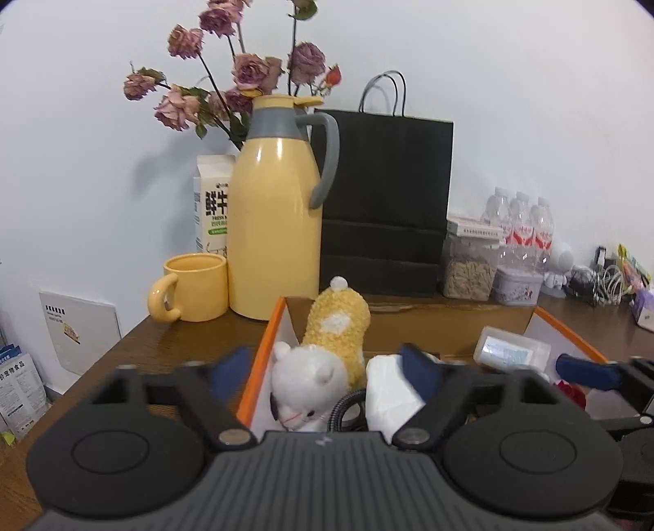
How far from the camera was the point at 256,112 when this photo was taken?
371 millimetres

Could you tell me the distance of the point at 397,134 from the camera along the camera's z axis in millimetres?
481

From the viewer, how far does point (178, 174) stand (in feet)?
2.036

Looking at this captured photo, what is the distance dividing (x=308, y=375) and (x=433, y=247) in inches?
15.87

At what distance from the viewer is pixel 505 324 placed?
1.104 ft

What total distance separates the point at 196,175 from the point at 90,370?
35.1cm

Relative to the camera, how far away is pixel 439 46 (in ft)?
1.655

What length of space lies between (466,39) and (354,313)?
68.3 cm

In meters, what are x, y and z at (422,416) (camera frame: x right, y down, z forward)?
(0.025, 0.036, 0.068)

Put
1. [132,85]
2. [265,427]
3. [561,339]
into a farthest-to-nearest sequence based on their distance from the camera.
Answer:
[132,85] > [561,339] > [265,427]

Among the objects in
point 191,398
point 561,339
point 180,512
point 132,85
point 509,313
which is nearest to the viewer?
point 180,512

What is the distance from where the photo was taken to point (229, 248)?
0.414m

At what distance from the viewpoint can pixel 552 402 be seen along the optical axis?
6.8 centimetres

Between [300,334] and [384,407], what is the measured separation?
158 millimetres

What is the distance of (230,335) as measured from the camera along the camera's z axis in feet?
1.232

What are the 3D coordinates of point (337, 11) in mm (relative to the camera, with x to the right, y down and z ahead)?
(26, -581, 492)

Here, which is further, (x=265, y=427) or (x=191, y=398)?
(x=265, y=427)

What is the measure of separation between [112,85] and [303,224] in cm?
71.4

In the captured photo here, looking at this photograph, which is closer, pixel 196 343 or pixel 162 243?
pixel 196 343

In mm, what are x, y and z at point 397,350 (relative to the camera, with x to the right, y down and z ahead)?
(85, 91, 347)

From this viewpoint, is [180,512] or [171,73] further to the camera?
[171,73]

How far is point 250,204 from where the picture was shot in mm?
380

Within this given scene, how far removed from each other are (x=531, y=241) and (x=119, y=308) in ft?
3.556
